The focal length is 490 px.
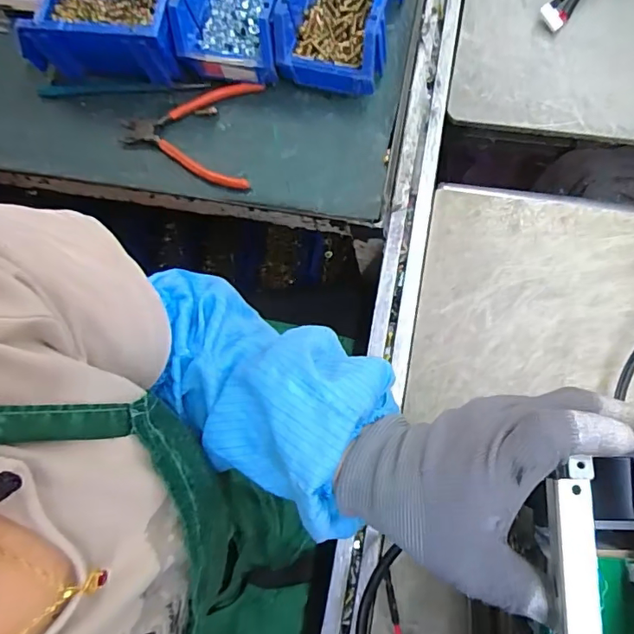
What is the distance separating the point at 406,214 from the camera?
19.76 inches

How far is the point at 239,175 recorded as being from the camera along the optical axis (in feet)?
1.68

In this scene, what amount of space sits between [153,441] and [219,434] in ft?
0.16

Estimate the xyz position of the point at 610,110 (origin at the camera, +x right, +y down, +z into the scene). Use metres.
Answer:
(0.316, -0.223, 0.481)

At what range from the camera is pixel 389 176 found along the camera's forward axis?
0.51 metres

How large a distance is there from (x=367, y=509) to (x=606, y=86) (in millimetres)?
511

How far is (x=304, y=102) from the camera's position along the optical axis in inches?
20.68

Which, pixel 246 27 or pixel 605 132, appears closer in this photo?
pixel 605 132

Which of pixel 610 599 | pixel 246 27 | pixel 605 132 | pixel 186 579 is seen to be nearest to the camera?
pixel 610 599

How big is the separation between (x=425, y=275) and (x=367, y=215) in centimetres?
8.3

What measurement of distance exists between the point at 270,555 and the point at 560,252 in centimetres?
41.6

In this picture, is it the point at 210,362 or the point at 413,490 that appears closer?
the point at 413,490

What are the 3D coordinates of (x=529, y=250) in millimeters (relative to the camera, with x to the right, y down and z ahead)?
(215, -67, 462)

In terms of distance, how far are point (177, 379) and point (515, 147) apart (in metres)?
0.74

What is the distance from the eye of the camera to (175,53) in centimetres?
50.9

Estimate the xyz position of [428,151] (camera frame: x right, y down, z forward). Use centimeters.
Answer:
(12.1, -17.5, 50.4)

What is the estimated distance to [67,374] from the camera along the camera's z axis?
0.23 meters

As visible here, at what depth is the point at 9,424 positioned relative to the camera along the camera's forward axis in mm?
208

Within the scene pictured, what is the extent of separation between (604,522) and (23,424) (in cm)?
26.1

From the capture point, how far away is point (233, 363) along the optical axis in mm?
316

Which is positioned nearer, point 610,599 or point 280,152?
point 610,599

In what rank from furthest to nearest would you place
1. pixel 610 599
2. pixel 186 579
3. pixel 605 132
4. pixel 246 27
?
pixel 246 27 → pixel 605 132 → pixel 186 579 → pixel 610 599

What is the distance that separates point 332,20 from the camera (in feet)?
1.70
